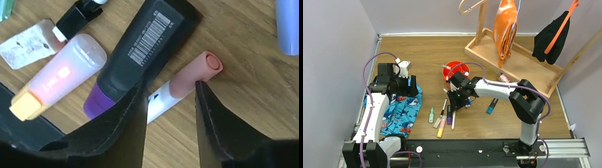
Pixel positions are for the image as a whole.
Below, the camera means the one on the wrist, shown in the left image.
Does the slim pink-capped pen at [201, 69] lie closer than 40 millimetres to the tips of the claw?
yes
